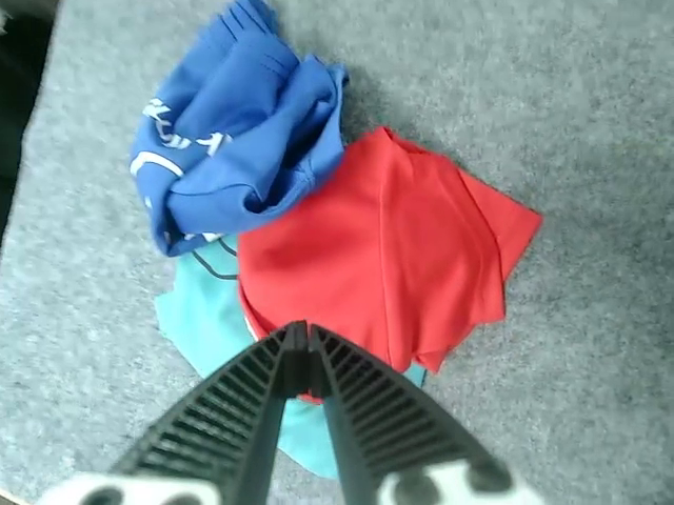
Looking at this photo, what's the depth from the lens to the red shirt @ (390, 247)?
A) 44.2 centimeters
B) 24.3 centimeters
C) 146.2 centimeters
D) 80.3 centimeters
B
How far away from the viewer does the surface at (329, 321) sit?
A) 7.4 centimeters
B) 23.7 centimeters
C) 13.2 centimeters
B
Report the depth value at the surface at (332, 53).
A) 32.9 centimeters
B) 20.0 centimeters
A
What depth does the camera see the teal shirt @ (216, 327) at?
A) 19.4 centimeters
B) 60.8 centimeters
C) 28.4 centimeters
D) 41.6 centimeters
C
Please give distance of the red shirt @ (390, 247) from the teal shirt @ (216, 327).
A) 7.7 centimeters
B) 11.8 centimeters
B
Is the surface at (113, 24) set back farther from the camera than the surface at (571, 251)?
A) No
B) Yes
B
